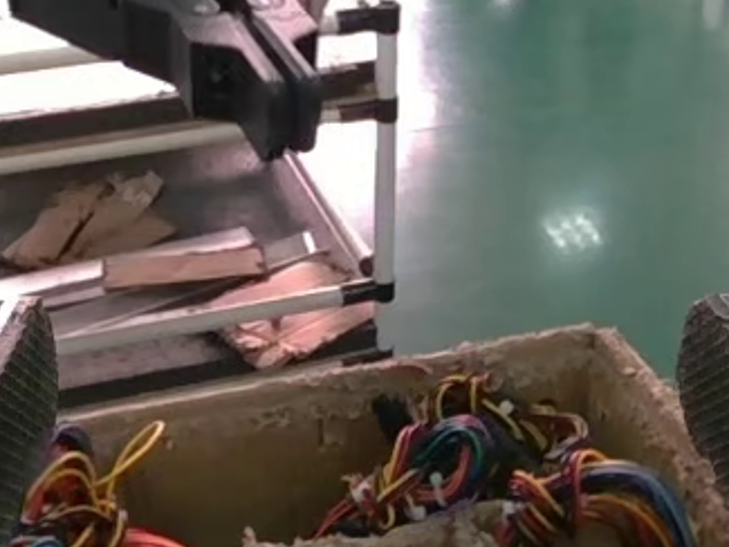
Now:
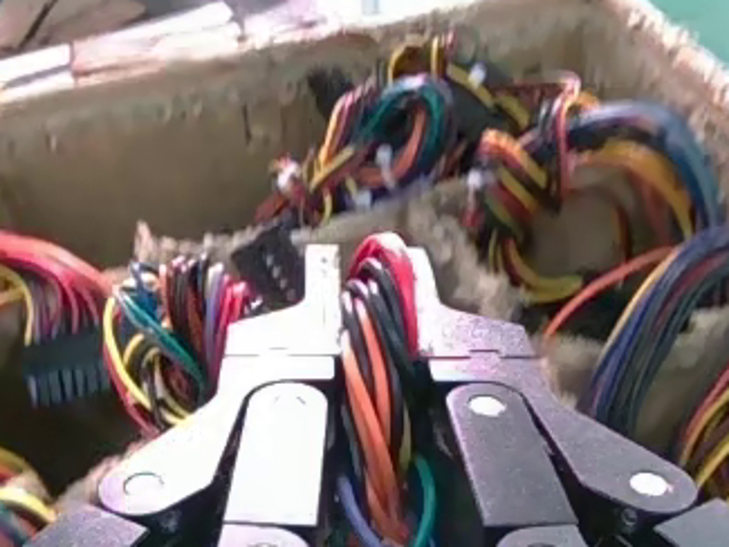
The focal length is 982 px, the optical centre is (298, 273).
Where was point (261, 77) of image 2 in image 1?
[335, 398]
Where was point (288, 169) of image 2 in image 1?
[360, 484]
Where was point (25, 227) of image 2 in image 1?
[140, 511]
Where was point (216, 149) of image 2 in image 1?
[294, 450]
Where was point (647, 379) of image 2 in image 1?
out of view
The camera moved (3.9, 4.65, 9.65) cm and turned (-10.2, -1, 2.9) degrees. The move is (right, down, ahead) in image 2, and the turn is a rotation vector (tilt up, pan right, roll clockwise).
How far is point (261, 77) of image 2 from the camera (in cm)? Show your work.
In image 1: (335, 398)
Lens distortion: small
Corrected for the turn = (335, 398) rotated by (10.2, 1, -2.9) degrees = (354, 220)
Shift in y = 220 − 77 = 143 px
Pixels from centre = 220 − 273 = -53 px
Depth = (focal length × move down − pixels from centre × move ahead) ÷ shift = (982 × 4.65 − (-53) × 9.65) ÷ 143 = (4566.3 − (-511.45)) ÷ 143 = 5077.75 ÷ 143 = 35.5 cm
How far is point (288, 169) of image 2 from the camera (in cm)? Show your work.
In image 1: (360, 484)
Lens distortion: small
Corrected for the turn = (360, 484) rotated by (10.2, 1, -2.9) degrees = (382, 303)
Shift in y = 303 − 169 = 134 px
Pixels from centre = 303 − 273 = 30 px
Depth = (focal length × move down − pixels from centre × move ahead) ÷ shift = (982 × 4.65 − 30 × 9.65) ÷ 134 = (4566.3 − 289.5) ÷ 134 = 4276.8 ÷ 134 = 31.9 cm
